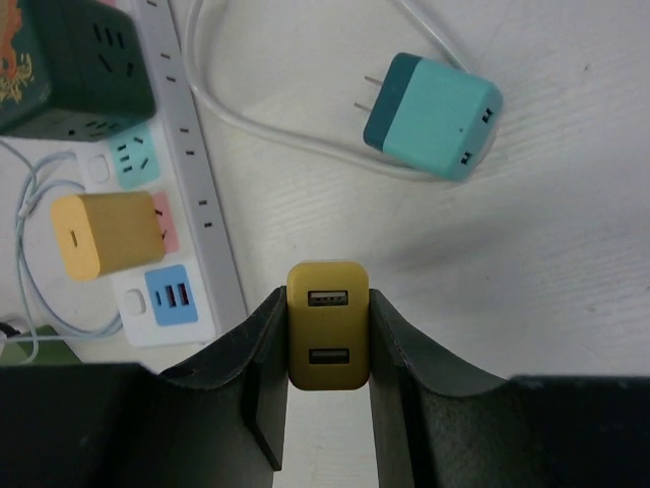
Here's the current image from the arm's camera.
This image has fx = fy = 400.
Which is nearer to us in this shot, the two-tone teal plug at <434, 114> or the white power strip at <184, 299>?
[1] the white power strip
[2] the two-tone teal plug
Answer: 2
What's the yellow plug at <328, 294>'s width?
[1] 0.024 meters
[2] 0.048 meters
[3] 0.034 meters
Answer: 1
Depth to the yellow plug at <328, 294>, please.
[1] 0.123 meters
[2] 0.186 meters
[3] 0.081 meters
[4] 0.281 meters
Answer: 1
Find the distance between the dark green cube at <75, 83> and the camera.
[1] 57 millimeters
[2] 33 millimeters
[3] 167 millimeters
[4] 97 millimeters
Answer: 3
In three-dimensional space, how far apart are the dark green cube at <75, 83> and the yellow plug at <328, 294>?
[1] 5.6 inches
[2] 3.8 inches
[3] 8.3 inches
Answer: 1
